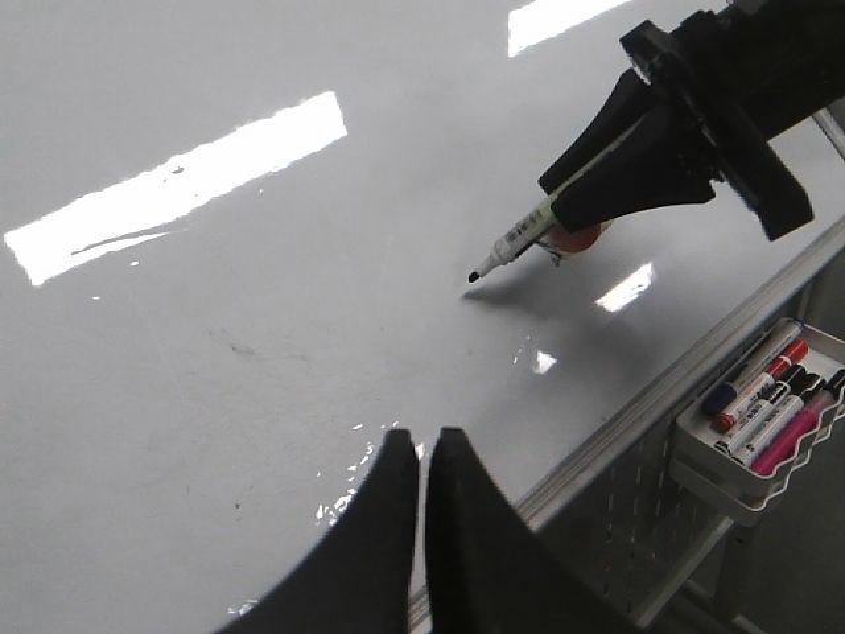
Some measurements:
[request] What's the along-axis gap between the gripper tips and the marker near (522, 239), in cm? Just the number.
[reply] 23.5
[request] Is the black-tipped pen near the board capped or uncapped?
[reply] Uncapped
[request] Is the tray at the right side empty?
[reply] No
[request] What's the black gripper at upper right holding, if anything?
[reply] A whiteboard marker
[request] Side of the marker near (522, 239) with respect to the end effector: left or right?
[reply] right
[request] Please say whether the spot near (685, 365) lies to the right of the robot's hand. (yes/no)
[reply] yes
